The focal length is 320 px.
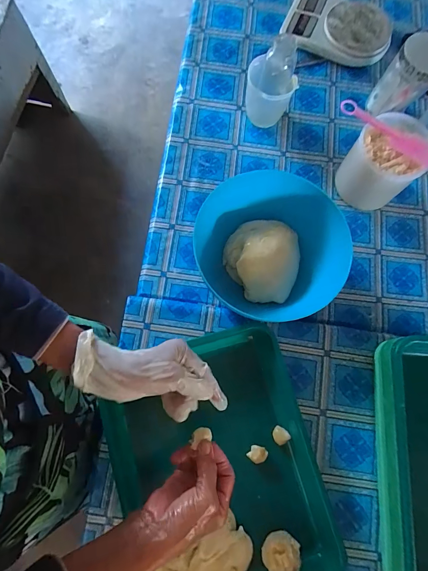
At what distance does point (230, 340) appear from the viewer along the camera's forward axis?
0.498 m

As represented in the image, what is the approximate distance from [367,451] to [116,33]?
1.985m

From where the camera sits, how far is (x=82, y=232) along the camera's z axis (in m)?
1.386

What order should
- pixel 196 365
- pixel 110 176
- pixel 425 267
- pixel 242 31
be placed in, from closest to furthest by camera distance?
pixel 196 365 → pixel 425 267 → pixel 242 31 → pixel 110 176

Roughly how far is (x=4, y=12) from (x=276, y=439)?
1450 mm

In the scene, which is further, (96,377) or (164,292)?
(164,292)

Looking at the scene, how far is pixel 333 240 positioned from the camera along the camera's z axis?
20.77 inches

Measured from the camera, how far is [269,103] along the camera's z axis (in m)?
0.643

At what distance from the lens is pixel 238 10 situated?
754 mm

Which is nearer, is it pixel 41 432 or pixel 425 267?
pixel 41 432

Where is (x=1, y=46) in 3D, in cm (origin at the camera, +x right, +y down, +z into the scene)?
(-69.7, -78.0, 108.3)

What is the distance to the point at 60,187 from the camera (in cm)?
135.7

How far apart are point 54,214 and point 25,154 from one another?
27.3 cm

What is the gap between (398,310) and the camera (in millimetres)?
590

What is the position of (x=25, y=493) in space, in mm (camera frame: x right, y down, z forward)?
(-197, 217, 319)

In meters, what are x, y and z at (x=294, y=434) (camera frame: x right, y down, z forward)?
(0.124, 0.230, 0.480)

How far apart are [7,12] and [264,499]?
1516 mm

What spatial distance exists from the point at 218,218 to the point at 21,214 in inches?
43.06

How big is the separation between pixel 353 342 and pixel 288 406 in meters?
0.152

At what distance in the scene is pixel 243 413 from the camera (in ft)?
1.658

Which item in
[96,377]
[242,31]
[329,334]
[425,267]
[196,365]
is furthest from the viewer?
[242,31]

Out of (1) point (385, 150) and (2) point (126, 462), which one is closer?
(2) point (126, 462)

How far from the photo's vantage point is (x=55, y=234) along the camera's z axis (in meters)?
1.359
